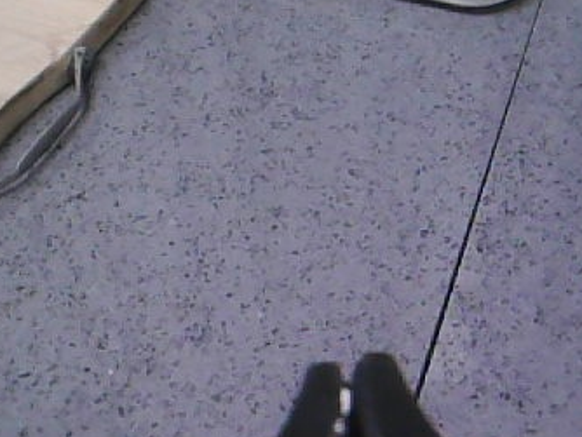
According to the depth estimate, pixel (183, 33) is 45.1 cm from the camera.
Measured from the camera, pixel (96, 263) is 35.7 cm away.
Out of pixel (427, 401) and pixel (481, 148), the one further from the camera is pixel (481, 148).
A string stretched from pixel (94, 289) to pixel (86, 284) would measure 0.5 cm.
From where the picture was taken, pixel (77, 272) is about 35.5 cm away.
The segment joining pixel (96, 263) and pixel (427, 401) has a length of 14.5 cm.
